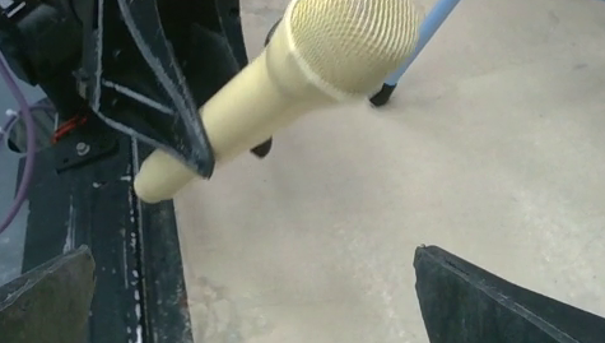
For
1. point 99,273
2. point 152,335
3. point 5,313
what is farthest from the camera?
point 99,273

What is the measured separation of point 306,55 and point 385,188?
0.855ft

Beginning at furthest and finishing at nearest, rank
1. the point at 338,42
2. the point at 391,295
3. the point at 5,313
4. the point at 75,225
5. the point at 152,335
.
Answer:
the point at 75,225 > the point at 152,335 > the point at 391,295 > the point at 338,42 > the point at 5,313

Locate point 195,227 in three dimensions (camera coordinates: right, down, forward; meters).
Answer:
(-0.093, 0.048, 0.478)

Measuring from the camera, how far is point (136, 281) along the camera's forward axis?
457 millimetres

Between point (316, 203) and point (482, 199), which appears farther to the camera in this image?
point (316, 203)

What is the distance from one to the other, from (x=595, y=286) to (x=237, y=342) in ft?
0.786

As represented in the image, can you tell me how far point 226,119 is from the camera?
263 millimetres

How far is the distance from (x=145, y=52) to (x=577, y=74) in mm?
369

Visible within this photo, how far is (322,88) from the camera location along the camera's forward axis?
21.1cm

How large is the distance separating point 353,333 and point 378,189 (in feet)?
0.390

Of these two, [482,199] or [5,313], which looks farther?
[482,199]

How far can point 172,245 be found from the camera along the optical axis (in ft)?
1.566

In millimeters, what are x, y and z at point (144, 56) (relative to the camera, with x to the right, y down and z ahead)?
(-84, -61, 284)

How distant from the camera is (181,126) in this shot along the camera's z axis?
0.280 m

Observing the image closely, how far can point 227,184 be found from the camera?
499mm

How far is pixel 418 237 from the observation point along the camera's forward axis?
419 mm

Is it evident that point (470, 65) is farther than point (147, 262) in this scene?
Yes

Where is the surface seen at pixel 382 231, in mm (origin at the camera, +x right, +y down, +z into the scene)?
(60, 44, 430)

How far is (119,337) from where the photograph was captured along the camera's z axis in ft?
1.402

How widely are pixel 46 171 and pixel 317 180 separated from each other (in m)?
0.295

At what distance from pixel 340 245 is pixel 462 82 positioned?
19.0 cm

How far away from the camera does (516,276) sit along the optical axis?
38.3cm
